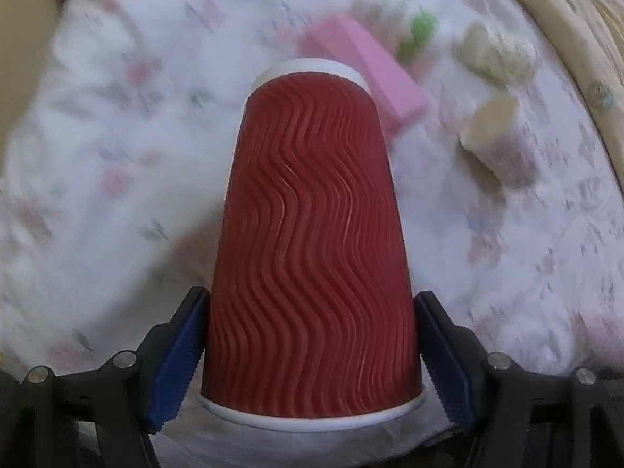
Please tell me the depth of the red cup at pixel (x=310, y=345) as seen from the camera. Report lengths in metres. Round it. 0.08 metres.
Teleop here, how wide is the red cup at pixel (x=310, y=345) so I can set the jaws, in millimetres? 60 millimetres.
